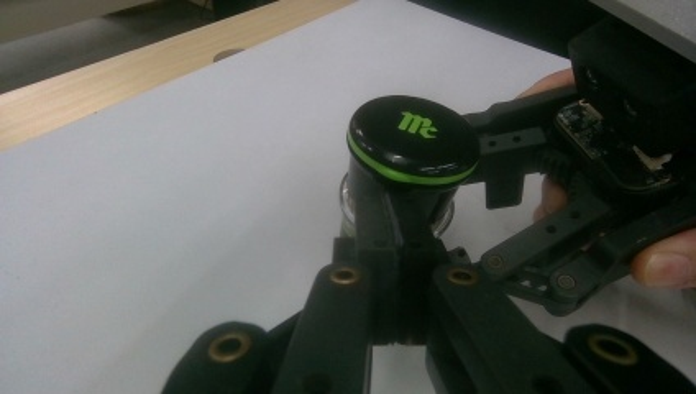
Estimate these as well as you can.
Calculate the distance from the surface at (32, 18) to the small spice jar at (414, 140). Just about 148.9 centimetres.
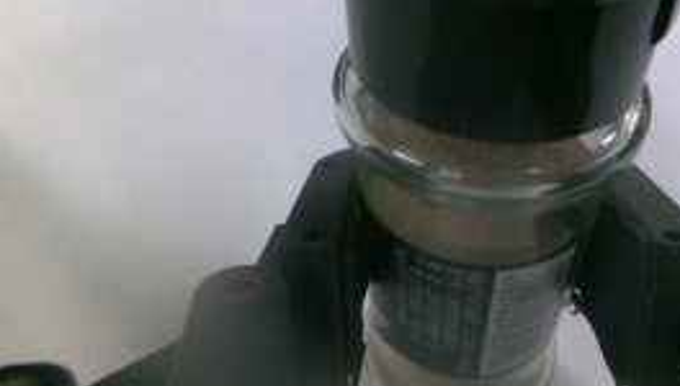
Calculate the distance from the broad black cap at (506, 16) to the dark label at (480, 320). Just about 4.3 centimetres.
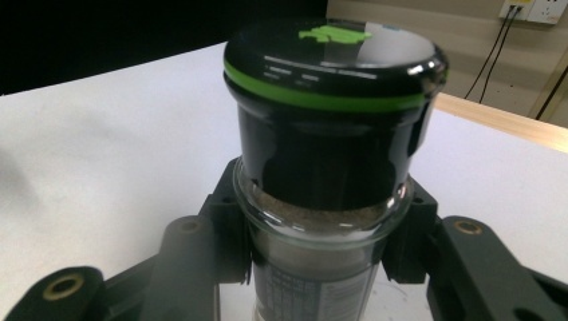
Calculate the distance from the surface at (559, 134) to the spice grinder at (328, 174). Just about 38.4 centimetres.
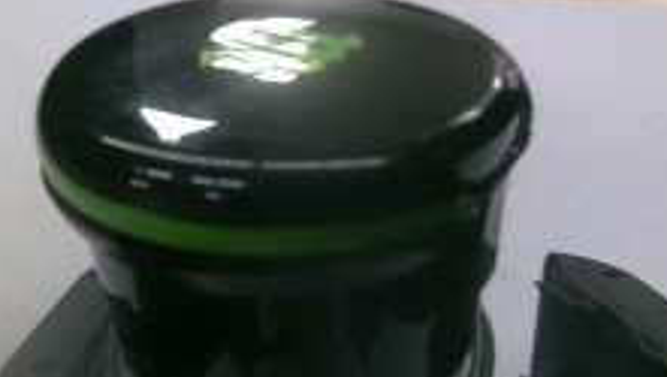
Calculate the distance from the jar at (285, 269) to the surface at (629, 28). Just about 36.3 centimetres.
